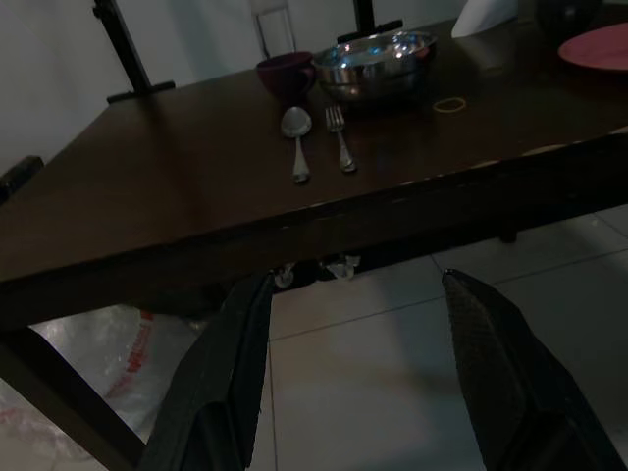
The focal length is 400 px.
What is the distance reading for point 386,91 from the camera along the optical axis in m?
0.466

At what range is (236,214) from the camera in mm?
376

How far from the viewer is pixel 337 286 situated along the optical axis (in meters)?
1.361

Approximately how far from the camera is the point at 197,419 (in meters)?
0.065

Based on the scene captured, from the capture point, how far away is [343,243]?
0.371 meters

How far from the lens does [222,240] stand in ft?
1.197

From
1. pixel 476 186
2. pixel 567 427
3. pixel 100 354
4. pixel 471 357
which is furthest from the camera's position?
pixel 100 354

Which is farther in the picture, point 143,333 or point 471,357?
point 143,333

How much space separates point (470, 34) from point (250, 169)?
0.547 meters

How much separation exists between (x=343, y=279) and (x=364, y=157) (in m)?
1.003

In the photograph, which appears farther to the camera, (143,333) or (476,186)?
(143,333)

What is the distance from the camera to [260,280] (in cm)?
10.1

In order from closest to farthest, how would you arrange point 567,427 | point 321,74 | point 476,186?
point 567,427, point 476,186, point 321,74

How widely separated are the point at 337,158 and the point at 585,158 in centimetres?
22.3

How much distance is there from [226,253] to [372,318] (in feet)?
3.000

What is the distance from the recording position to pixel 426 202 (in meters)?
0.354

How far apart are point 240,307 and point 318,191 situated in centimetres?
29.2

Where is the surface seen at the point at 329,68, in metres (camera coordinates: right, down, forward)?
(0.017, -0.195, 0.476)

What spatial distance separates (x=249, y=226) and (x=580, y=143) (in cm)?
29.1

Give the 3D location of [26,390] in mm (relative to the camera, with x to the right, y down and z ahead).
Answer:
(-362, 199, 503)

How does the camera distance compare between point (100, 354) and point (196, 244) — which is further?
point (100, 354)

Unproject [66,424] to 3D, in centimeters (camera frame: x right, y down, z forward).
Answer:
(-34.3, 26.5, 55.0)

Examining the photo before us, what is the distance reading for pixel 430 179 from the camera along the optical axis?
1.139 ft
